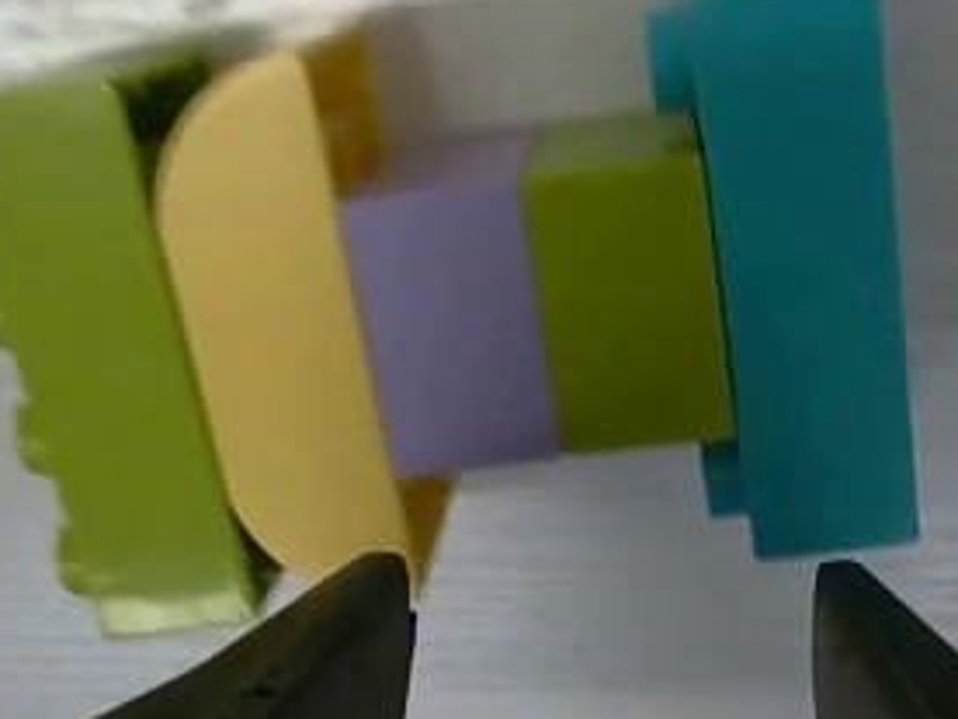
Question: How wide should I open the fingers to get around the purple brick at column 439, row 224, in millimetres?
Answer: Probably around 19 millimetres.

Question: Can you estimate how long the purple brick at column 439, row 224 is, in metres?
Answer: It comes to about 0.036 metres.

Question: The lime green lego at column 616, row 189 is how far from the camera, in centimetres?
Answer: About 14.0 centimetres.

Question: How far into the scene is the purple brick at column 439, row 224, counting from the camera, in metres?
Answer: Somewhere near 0.142 metres.

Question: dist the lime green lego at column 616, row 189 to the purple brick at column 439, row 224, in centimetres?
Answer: Roughly 1.9 centimetres in a straight line.

